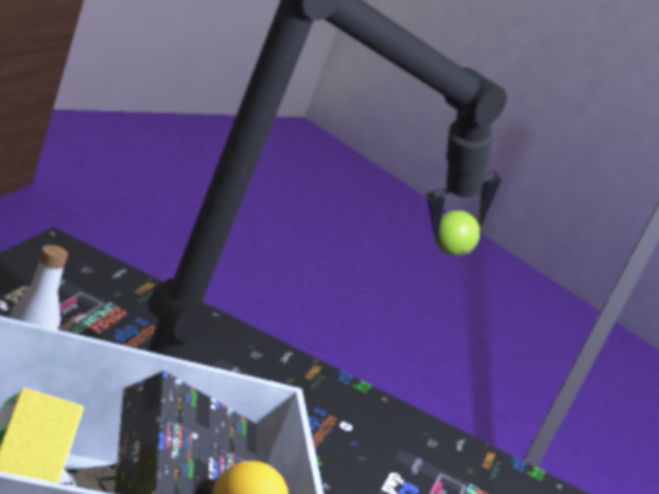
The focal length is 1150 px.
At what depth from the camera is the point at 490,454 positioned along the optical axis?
184.9 cm

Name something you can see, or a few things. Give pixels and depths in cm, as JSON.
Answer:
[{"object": "sponge", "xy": [38, 436], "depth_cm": 117.9}]

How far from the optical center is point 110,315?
1.81 meters

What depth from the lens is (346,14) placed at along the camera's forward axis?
1.46 m

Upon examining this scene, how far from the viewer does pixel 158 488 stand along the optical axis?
46.58 inches

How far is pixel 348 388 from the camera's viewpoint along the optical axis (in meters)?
1.88

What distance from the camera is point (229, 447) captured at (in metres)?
1.31

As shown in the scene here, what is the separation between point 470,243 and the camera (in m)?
1.92

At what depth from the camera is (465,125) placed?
5.594ft

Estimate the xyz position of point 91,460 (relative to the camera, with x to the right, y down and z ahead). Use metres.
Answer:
(-0.302, 0.271, 1.456)
